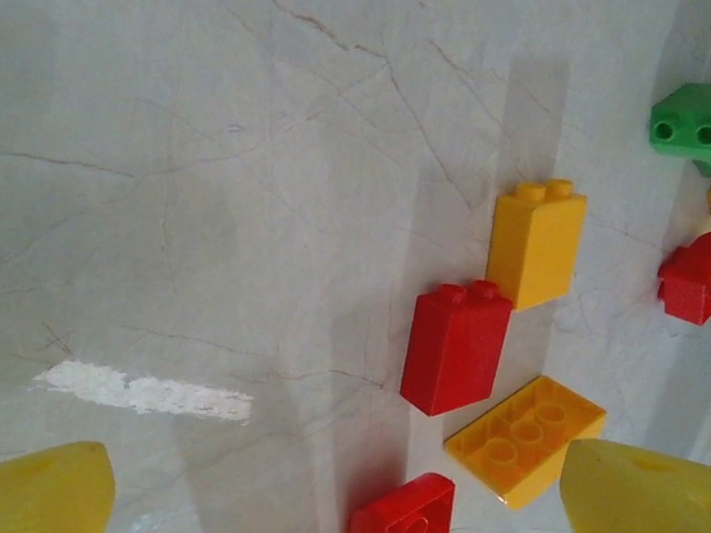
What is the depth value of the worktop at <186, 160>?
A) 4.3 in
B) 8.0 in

A)

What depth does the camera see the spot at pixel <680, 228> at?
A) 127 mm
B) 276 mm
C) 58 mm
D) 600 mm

B)

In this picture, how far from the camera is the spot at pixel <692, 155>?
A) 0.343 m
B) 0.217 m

B)

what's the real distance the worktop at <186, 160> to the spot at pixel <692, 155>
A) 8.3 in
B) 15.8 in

A)

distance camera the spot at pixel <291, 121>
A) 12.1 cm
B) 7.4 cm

A)

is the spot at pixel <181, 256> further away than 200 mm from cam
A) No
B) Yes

A)

